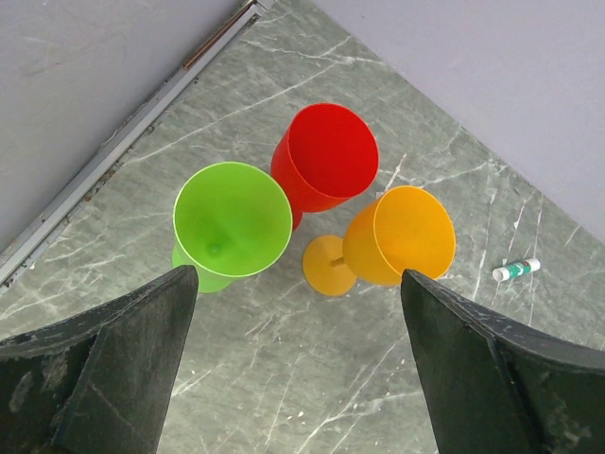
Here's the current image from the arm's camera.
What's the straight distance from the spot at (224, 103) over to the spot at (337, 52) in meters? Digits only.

0.201

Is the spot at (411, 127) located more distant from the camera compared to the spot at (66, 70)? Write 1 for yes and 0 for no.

1

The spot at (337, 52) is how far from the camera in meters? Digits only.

0.542

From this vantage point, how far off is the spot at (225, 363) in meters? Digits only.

0.387

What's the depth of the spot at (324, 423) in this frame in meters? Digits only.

0.407

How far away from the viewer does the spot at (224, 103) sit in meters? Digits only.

0.458

